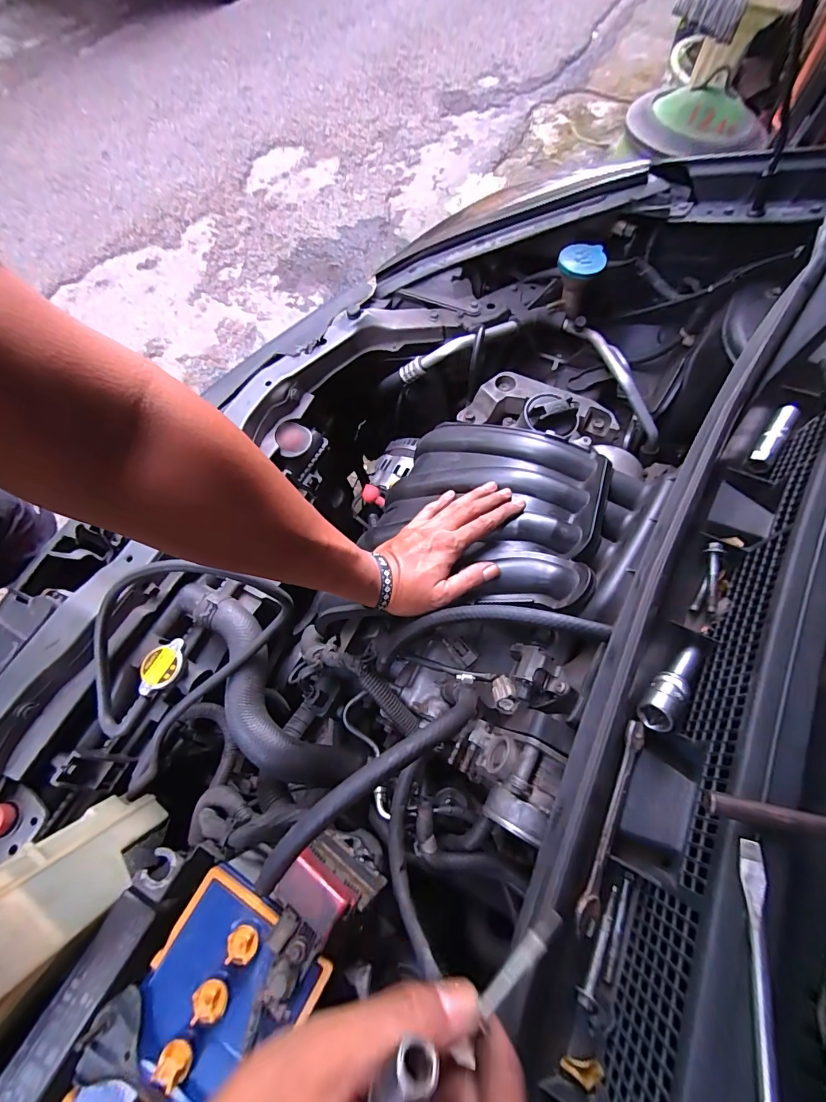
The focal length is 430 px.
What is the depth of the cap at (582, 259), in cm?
57.5
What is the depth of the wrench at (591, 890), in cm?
24.8
